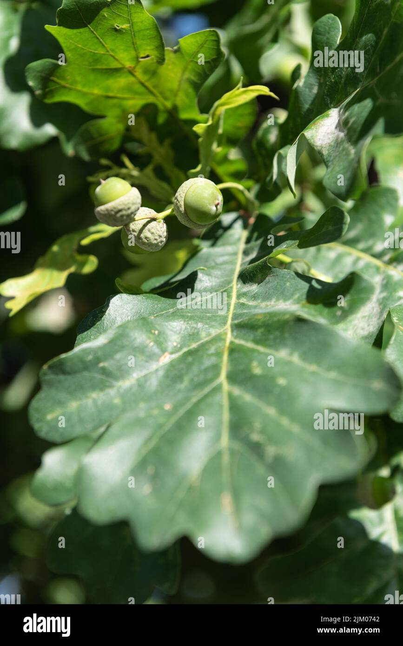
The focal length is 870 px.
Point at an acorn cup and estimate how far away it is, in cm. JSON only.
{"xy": [144, 233], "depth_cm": 26.3}
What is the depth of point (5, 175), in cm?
34.4
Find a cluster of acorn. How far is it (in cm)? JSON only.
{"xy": [153, 228], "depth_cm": 26.4}
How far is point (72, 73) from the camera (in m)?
0.289
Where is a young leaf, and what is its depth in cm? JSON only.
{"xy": [217, 122], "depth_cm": 29.0}
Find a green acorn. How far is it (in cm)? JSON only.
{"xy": [197, 203], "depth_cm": 25.8}
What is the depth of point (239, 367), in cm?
24.2
